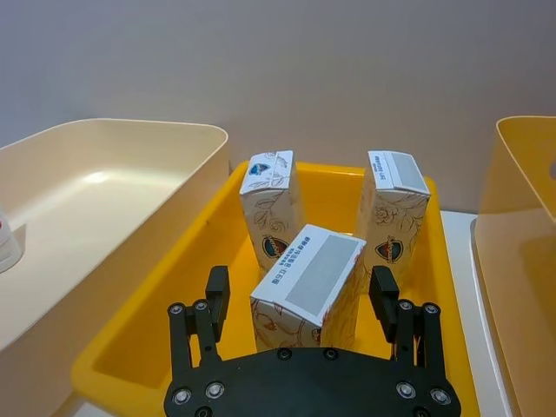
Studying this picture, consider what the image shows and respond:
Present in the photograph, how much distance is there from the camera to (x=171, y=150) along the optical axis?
43.7 centimetres

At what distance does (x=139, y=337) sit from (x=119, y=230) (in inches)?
8.40

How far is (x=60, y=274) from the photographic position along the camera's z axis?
0.321 meters

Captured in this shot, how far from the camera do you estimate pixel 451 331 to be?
168 mm

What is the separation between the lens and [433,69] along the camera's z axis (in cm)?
31.2

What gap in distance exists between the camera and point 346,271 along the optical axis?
15.9cm

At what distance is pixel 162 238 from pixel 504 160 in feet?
0.854

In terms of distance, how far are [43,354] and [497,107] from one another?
39.5cm

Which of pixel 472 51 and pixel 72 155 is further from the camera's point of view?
pixel 72 155

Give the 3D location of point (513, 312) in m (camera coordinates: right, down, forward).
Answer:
(0.143, 0.063, 0.206)

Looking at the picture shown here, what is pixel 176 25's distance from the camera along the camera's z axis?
35.9cm

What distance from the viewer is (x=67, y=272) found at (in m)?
0.324

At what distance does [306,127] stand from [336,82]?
2.30 inches

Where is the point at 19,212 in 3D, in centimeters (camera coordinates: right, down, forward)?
(-30.5, 0.4, 39.6)

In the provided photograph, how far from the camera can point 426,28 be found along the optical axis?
0.971 feet

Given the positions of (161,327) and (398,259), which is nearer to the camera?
(161,327)

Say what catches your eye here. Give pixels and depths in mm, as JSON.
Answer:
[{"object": "small yellow bin", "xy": [157, 348], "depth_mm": 211}]

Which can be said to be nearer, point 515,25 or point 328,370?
point 328,370
